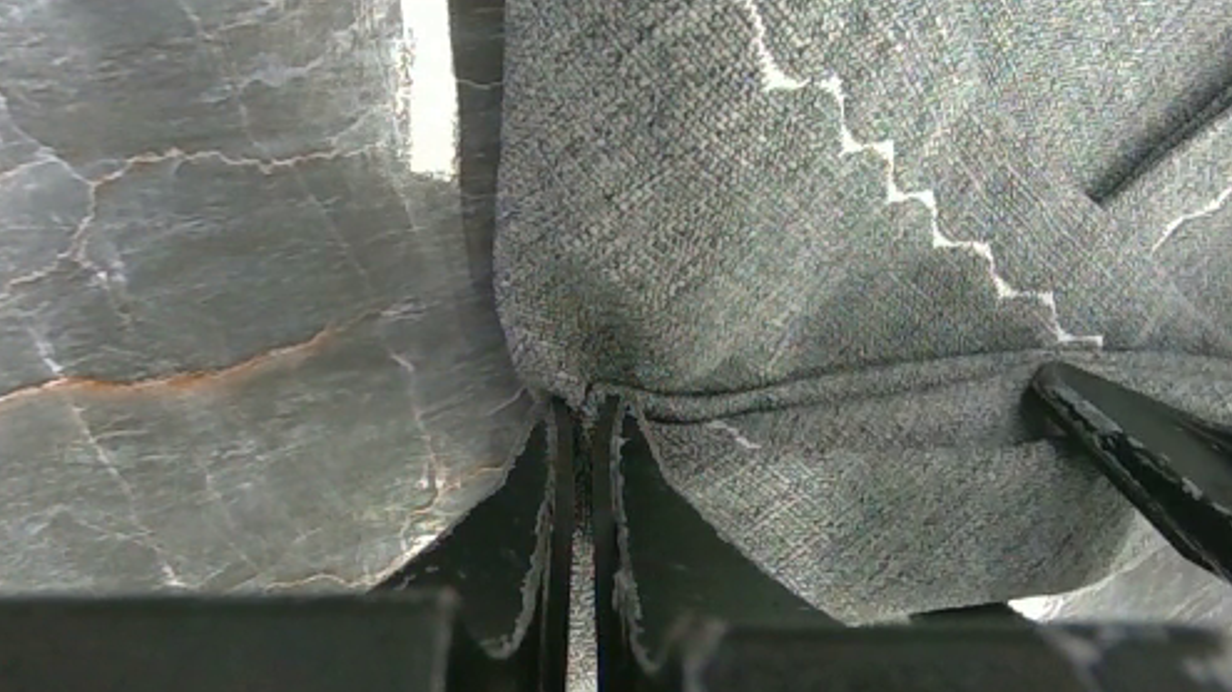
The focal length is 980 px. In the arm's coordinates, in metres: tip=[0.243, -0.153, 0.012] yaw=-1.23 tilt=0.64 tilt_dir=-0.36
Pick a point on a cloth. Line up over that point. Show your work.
Cloth: at (947, 46)
Spot straight below the gripper: (571, 409)
Gap right in the picture: about 0.062 m
Gap up in the picture: about 0.052 m
Picture right, in the arm's axes = (cos(yaw), sin(yaw)) = (cos(-1.23), sin(-1.23)) = (0.334, -0.942)
Picture up, in the arm's axes = (-sin(yaw), cos(yaw)) = (0.942, 0.334)
Move = gap right * picture right + gap up * picture up = 0.062 * (0.334, -0.942) + 0.052 * (0.942, 0.334) = (0.070, -0.041) m
Goal = tip + move = (0.243, -0.153) + (0.070, -0.041) = (0.313, -0.194) m
Length of the move = sqrt(0.070^2 + (-0.041)^2) = 0.081 m
Already lined up (within 0.02 m)? 0.081 >= 0.02, so no
